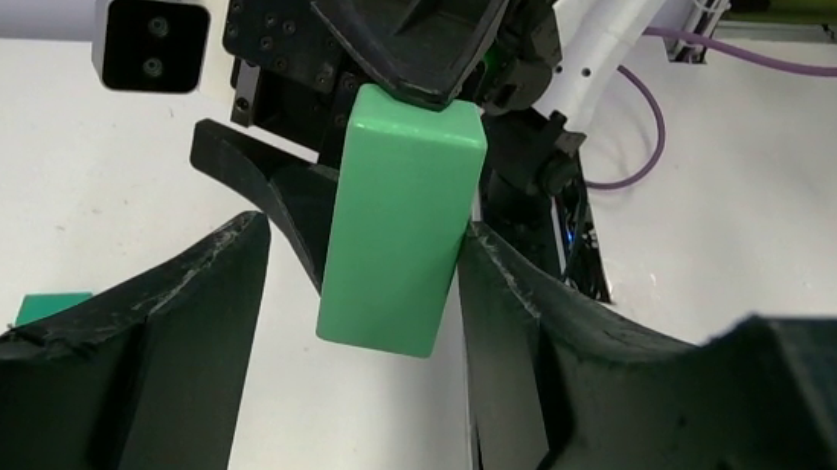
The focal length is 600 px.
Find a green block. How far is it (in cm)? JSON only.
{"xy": [410, 159], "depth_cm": 13.4}
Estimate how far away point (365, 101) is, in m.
0.143
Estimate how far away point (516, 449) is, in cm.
8.3
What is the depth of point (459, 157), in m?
0.133
